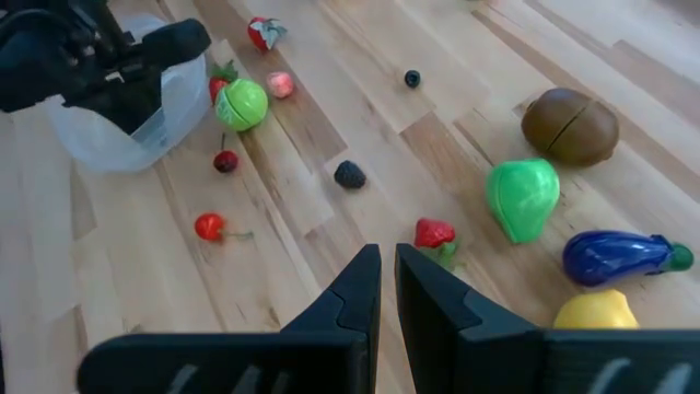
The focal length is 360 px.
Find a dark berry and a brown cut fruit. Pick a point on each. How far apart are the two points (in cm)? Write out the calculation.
Dark berry: pixel (349, 174), depth ~ 30.7 cm
Brown cut fruit: pixel (570, 126), depth ~ 24.9 cm
Gap in the image plane ~ 16.0 cm
Depth gap = 30.7 - 24.9 = 5.8 cm
Total distance = sqrt(gap in the image plane**2 + depth gap**2) = sqrt(16.0**2 + 5.8**2) = 17.0 cm
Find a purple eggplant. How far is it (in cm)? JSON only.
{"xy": [618, 255], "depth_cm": 22.9}
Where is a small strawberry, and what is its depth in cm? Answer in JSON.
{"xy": [434, 233], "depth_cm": 26.2}
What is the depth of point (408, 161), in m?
0.316
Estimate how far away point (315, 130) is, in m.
0.351
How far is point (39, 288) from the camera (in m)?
0.365
